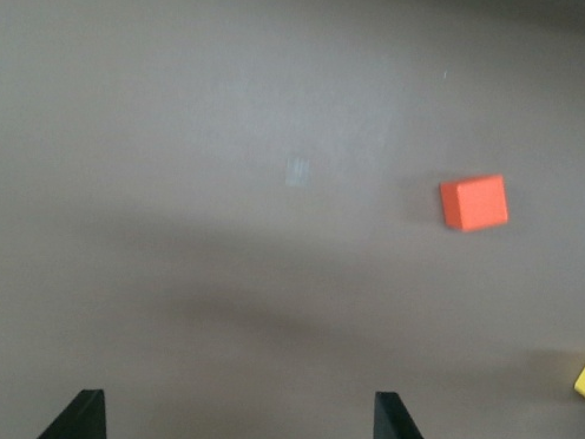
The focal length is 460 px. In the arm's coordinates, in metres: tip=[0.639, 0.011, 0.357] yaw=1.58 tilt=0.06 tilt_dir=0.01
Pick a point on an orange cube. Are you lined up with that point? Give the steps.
Orange cube: at (474, 203)
Going straight down, the gripper lands at: (261, 235)
Error right in the image ≈ 0.225 m
Error up in the image ≈ 0.037 m
Image right, in the arm's axes = (cos(yaw), sin(yaw)) = (cos(1.58), sin(1.58)) = (-0.009, 1.000)
Image up, in the arm's axes = (-sin(yaw), cos(yaw)) = (-1.000, -0.009)
Move = error right · image right + error up · image up = 0.225 · (-0.009, 1.000) + 0.037 · (-1.000, -0.009) = (-0.039, 0.225) m
Goal = tip + move = (0.639, 0.011) + (-0.039, 0.225) = (0.600, 0.236) m
Length of the move = √((-0.039)² + 0.225²) = 0.228 m
Lined up (within 0.02 m)? 0.228 ≥ 0.02, so no
